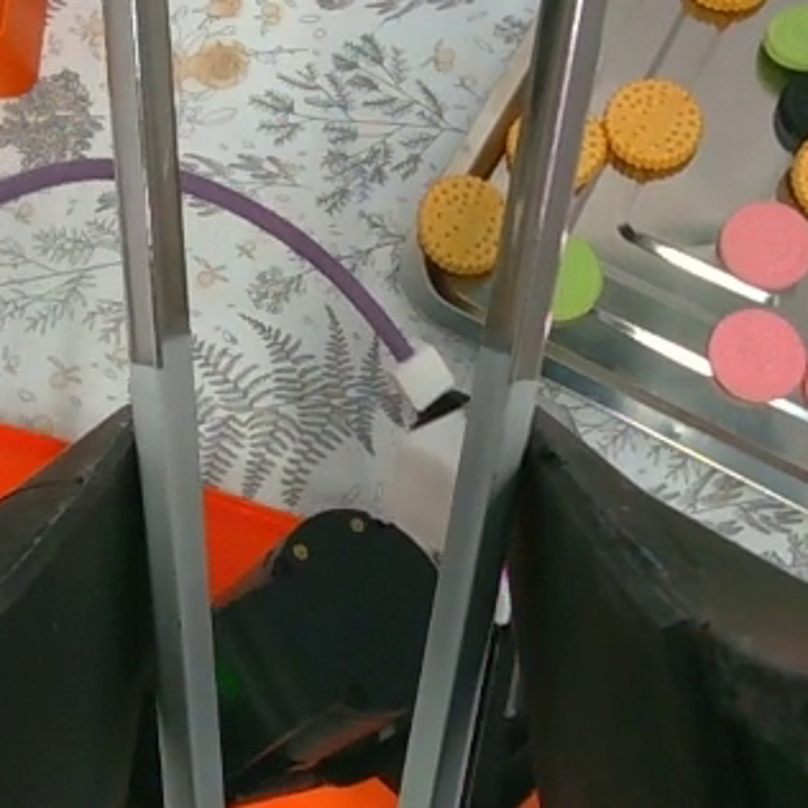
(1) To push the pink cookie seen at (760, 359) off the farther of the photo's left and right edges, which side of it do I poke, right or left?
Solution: right
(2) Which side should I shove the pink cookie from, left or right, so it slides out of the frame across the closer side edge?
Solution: left
